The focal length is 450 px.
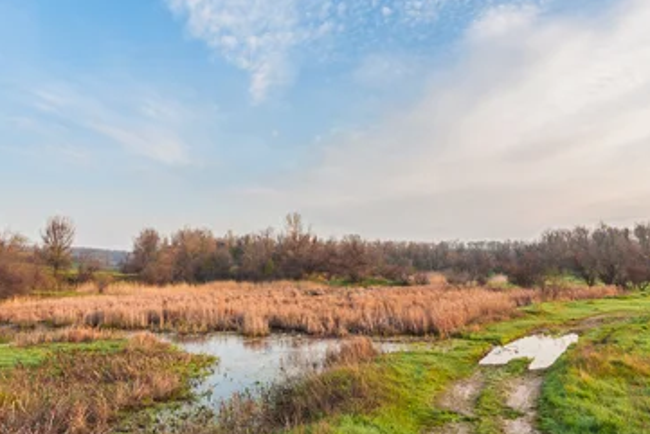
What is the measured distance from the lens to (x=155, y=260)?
72.7 meters

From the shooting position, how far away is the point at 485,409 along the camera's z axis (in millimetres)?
12635

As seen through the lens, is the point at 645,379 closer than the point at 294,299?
Yes

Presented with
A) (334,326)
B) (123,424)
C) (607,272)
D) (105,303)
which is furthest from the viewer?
(607,272)

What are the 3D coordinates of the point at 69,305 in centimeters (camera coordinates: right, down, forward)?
(-1992, 674, 3668)

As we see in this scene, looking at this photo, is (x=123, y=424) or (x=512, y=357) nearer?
(x=123, y=424)

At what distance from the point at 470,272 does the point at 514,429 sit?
61017 mm

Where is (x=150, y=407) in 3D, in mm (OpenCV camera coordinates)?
(-5481, 5943, 15118)

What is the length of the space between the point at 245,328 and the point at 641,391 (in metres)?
21.6

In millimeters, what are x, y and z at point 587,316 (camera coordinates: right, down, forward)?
(17646, 6541, 30539)

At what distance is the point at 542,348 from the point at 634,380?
25.0 feet

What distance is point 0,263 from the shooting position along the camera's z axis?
153 ft

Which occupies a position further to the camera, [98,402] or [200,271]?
[200,271]

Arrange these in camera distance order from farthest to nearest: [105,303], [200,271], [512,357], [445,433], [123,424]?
1. [200,271]
2. [105,303]
3. [512,357]
4. [123,424]
5. [445,433]

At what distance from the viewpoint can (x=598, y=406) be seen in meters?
11.6

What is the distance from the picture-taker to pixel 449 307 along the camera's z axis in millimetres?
29972

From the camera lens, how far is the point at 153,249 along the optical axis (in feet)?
259

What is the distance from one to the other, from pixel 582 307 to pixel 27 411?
35926 mm

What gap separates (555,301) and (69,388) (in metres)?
36.2

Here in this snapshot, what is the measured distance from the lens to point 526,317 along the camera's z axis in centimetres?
3011

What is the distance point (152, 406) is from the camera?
15.3 m

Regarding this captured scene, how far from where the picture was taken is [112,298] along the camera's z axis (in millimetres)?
43418

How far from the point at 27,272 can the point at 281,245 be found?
37318mm
